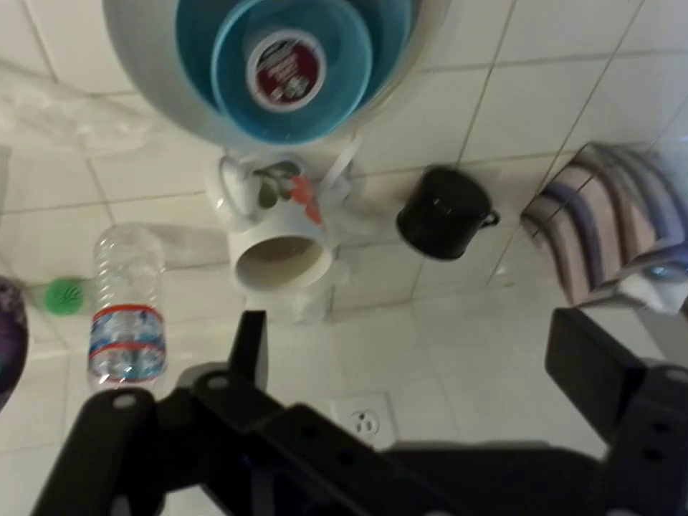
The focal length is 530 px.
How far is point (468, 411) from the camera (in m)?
0.60
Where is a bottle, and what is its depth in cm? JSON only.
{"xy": [126, 359], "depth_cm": 40.5}
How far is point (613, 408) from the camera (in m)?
0.13
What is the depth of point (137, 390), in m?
0.11
